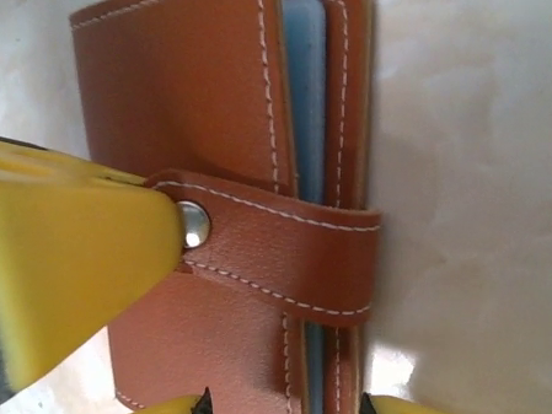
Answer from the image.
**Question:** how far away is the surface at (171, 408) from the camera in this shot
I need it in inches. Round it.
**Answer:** Estimated at 3 inches.

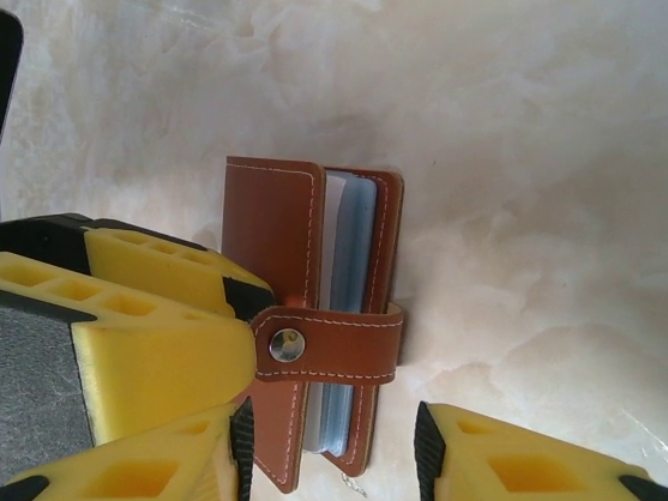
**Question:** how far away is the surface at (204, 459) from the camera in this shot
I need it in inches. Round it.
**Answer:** Estimated at 3 inches.

